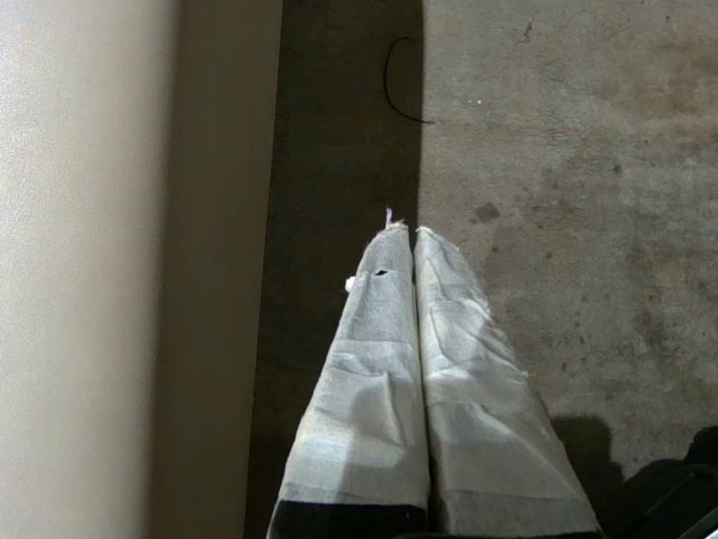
The point at (245, 53) is how far from the point at (143, 166), in cm? 15.5
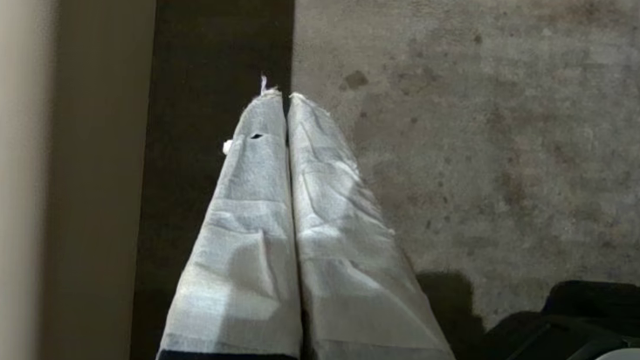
The point at (531, 63) is how far from the point at (414, 196), in cm? 19.3
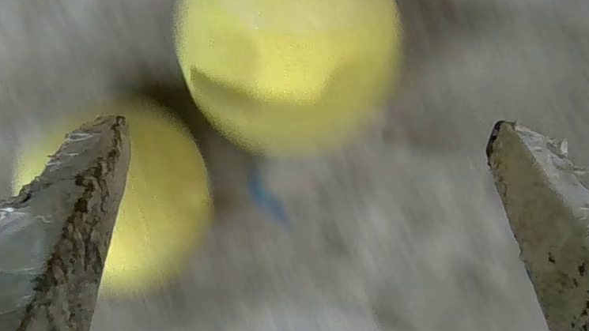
The point at (465, 189) is how far from the point at (391, 31), in cm? 8.7
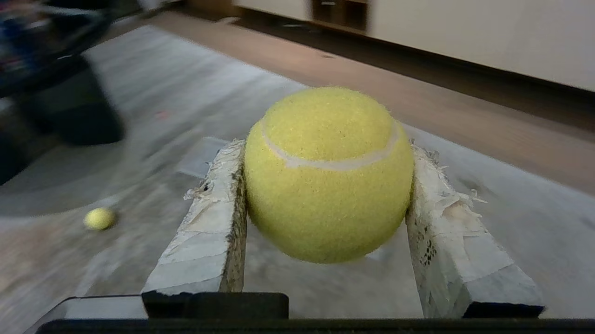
The point at (406, 28) is how far from the point at (125, 256), in cm? 134.4
